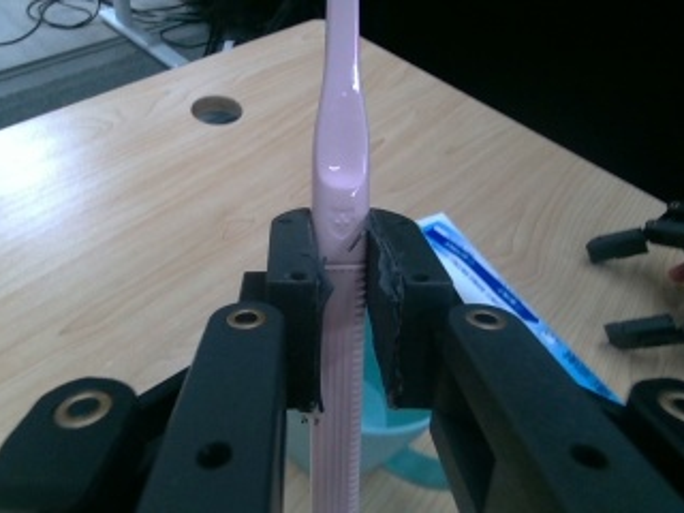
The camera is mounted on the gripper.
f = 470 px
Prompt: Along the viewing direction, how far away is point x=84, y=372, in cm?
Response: Approximately 25.9 cm

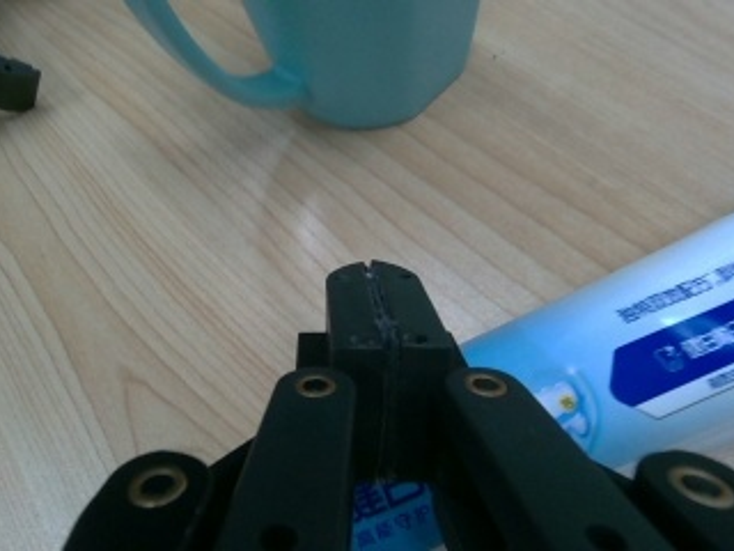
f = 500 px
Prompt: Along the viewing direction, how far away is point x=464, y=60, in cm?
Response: Approximately 18.0 cm

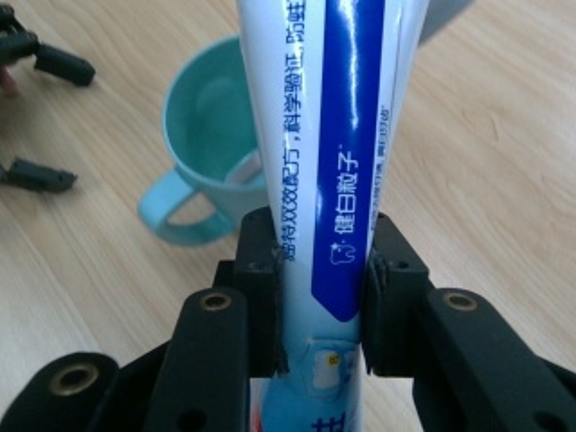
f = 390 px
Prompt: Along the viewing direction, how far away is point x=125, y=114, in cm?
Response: Approximately 30.4 cm

